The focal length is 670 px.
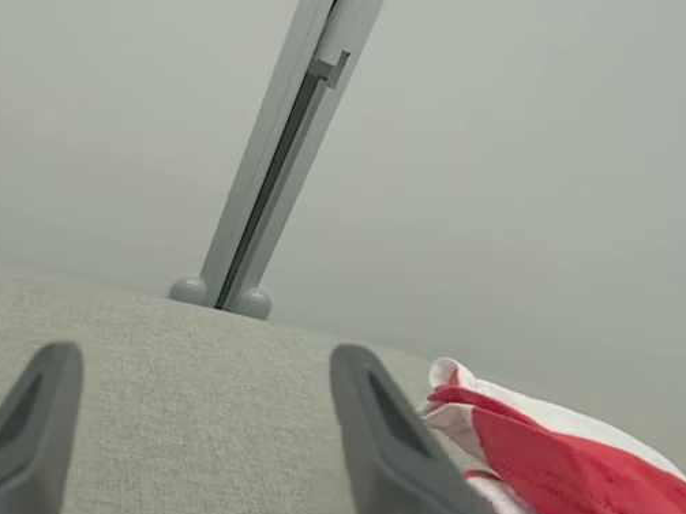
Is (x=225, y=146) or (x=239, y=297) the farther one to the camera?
(x=239, y=297)

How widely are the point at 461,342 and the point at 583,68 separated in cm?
33.1

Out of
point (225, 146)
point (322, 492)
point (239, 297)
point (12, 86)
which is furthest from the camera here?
point (239, 297)

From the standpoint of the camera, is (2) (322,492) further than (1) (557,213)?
No

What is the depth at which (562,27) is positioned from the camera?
70.7 centimetres

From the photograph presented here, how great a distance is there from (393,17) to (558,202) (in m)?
0.291

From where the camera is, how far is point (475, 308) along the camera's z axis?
0.838 m

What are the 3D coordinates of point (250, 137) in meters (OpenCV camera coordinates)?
(-0.090, -0.115, 0.653)

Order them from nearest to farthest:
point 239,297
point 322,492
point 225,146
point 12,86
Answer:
point 322,492 < point 12,86 < point 225,146 < point 239,297

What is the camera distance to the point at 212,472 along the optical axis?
0.265 meters

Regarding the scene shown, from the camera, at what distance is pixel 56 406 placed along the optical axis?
0.083m

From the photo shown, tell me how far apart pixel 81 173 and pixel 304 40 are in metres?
0.242

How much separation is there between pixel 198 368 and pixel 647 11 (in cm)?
61.4

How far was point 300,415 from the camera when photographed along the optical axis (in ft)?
1.088

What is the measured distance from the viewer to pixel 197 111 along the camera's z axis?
0.625 metres

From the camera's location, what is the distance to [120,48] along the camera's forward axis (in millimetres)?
579

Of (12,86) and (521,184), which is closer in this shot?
(12,86)

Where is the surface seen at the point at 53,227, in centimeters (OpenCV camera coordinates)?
(-28.2, -3.1, 62.5)

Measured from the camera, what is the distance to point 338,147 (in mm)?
695

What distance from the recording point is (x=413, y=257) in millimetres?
781

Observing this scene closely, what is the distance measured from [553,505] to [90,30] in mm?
517

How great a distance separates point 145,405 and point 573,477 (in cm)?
17.3

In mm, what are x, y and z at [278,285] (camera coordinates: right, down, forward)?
(-72, 32, 752)
